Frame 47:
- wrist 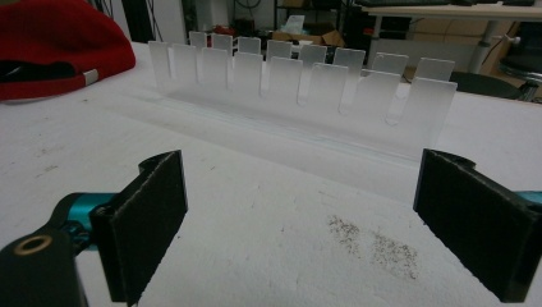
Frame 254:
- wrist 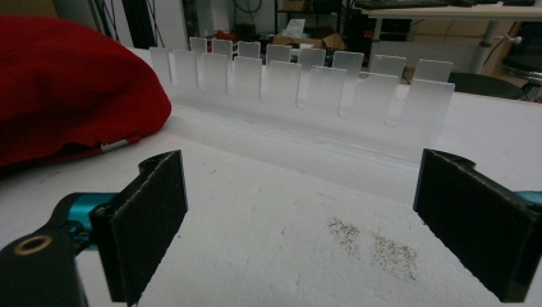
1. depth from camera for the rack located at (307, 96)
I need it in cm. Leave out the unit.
24
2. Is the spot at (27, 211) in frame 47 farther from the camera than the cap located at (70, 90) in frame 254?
no
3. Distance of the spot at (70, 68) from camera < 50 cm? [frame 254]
yes
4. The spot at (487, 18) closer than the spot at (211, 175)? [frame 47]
no
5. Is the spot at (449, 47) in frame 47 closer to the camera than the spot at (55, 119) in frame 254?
no
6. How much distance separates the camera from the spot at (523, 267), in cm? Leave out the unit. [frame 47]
6
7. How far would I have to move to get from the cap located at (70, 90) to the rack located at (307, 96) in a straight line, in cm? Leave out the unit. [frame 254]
18
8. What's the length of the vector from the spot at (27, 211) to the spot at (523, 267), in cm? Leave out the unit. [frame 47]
24
